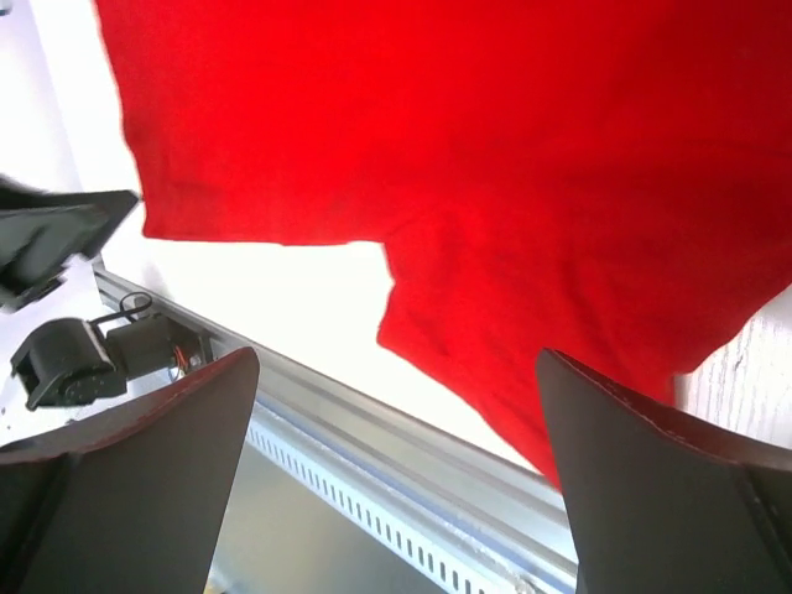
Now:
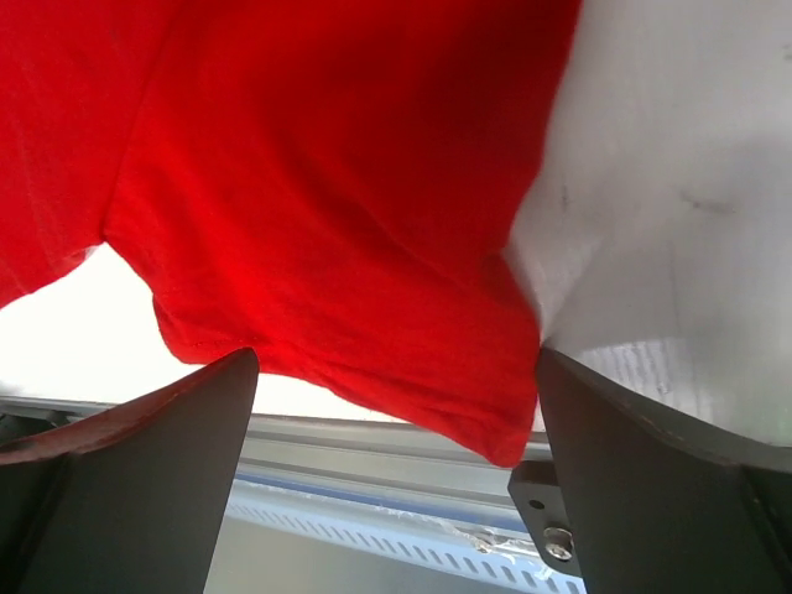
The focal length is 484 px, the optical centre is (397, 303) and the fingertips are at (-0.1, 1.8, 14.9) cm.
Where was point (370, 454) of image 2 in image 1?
[472, 478]
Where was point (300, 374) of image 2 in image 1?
[461, 391]
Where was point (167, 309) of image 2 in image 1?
[399, 305]
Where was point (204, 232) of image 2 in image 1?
[465, 271]
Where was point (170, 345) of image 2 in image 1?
[381, 329]
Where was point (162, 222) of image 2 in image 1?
[438, 251]
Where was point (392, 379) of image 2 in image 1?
[535, 426]
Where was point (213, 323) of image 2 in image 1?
[424, 329]
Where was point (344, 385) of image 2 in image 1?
[493, 414]
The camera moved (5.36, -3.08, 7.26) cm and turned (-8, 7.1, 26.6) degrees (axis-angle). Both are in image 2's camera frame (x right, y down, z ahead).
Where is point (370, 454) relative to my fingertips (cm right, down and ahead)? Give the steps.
In image 1: (472, 478)
Lens distortion: small
Without the rotation = (472, 478) rotated by (8, -7.1, -26.6) degrees = (463, 369)
Shift in x = 463 - 370 = 93 px
Pixels from centre = 463 - 397 = 66 px
Depth = (focal length * move right - pixels from centre * move ahead) / shift = (484 * 5.36 - 66 * 7.26) / 93 = (2594.24 - 479.16) / 93 = 2115.08 / 93 = 22.7 cm
Right of the camera = (x - centre x) * depth / focal length = (370 - 397) * 22.7 / 484 = -1.3 cm
Down from the camera = (y - centre y) * depth / focal length = (454 - 303) * 22.7 / 484 = 7.1 cm
Offset = (right, down, depth) - fingertips = (-1.3, 7.1, 22.7) - (-0.1, 1.8, 14.9) = (-1.2, 5.3, 7.8) cm
Would the fingertips close on that exact spot? no
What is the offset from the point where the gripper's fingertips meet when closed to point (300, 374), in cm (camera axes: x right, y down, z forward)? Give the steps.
In image 1: (461, 391)
Lens distortion: small
Without the rotation = (461, 391) rotated by (8, -7.1, -26.6) degrees = (419, 301)
Shift in x = 419 - 300 = 119 px
Pixels from centre = 419 - 397 = 22 px
Depth = (focal length * move right - pixels from centre * move ahead) / shift = (484 * 5.36 - 22 * 7.26) / 119 = (2594.24 - 159.72) / 119 = 2434.52 / 119 = 20.5 cm
Right of the camera = (x - centre x) * depth / focal length = (300 - 397) * 20.5 / 484 = -4.1 cm
Down from the camera = (y - centre y) * depth / focal length = (374 - 303) * 20.5 / 484 = 3.0 cm
Offset = (right, down, depth) - fingertips = (-4.1, 3.0, 20.5) - (-0.1, 1.8, 14.9) = (-4.0, 1.2, 5.6) cm
Would the fingertips close on that exact spot? no
